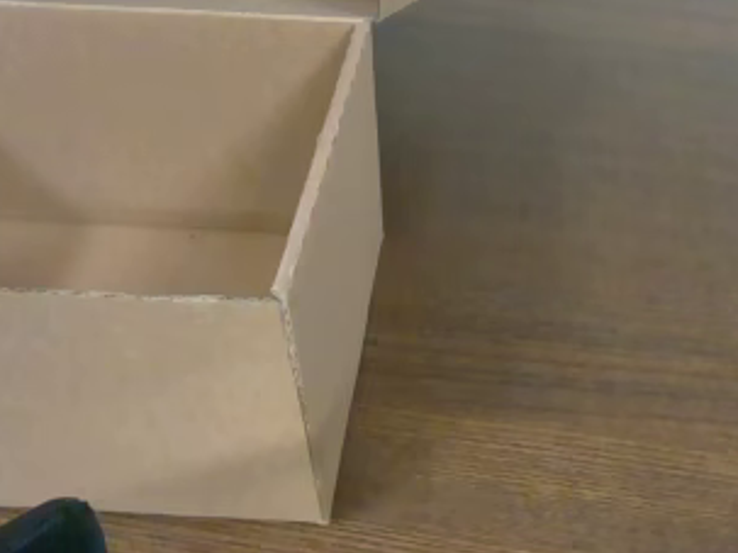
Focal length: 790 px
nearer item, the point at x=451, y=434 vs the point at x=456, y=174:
The point at x=451, y=434.
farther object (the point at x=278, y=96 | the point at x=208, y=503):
The point at x=278, y=96.
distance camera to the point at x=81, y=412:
22.1 cm.
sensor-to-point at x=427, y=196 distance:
35.7 cm.
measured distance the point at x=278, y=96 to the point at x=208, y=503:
14.3 cm.
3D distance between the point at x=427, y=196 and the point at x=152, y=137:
11.6 cm.
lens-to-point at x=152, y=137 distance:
32.0 cm.
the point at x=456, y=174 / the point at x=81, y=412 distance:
20.4 cm.
